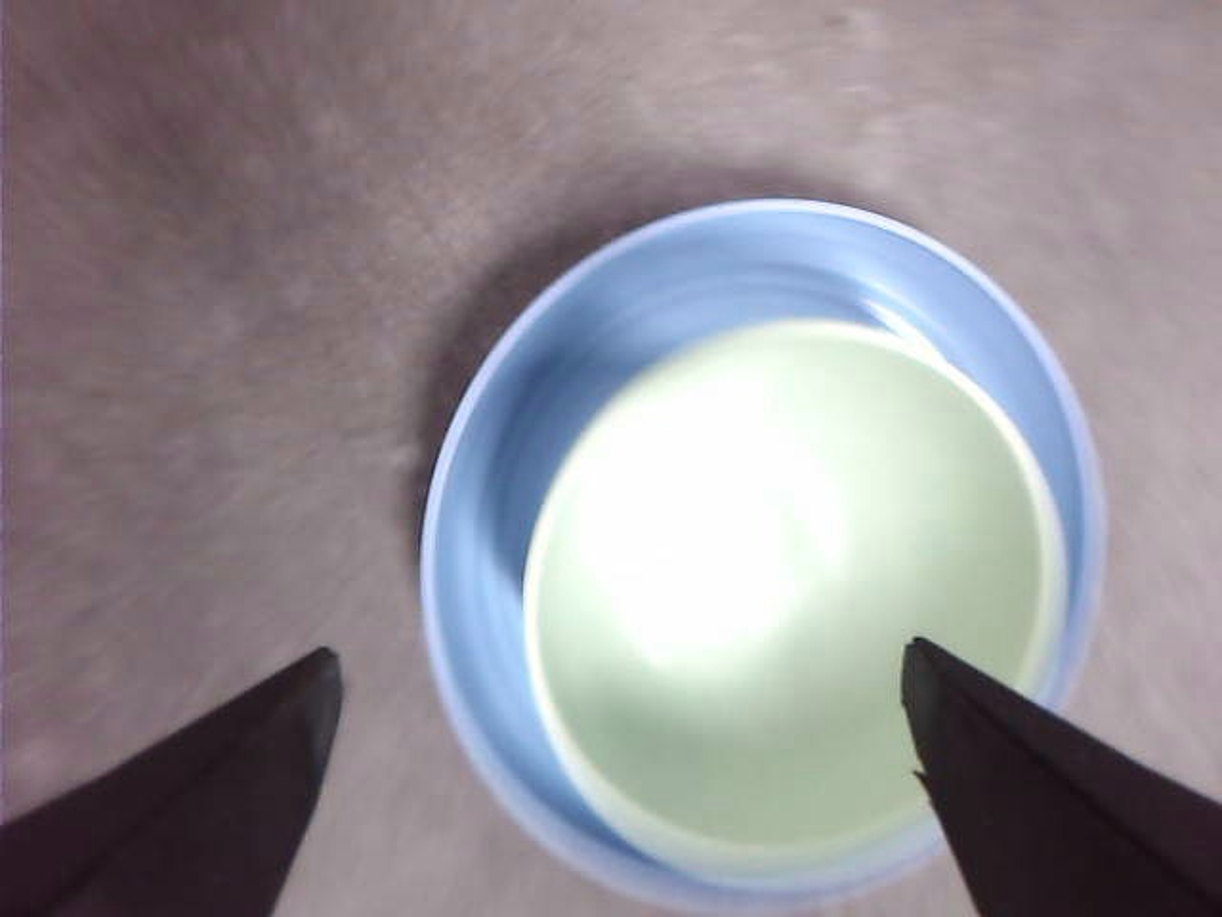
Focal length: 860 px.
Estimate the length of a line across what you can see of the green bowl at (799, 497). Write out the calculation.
Physical size ≈ 14.0 cm
Opposite edges: (596, 809), (965, 377)
Size in pixels = √((965 − 596)² + (809 − 377)²) = 568 px
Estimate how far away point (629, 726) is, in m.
0.229
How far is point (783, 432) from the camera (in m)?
0.253
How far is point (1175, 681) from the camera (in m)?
0.305
